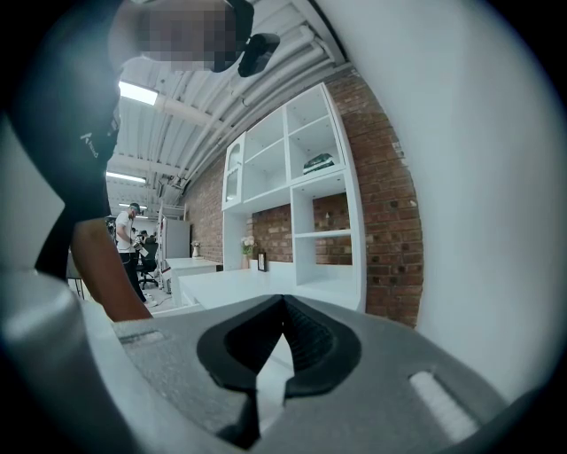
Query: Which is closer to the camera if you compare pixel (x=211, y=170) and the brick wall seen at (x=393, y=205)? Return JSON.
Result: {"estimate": "brick wall seen at (x=393, y=205)"}
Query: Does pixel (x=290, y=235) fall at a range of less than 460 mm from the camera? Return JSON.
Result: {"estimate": false}
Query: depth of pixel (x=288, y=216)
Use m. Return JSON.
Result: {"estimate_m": 1.072}
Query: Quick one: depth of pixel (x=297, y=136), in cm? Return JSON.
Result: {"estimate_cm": 72.2}
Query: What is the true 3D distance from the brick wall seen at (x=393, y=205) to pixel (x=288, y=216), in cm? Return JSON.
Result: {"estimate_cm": 73.4}
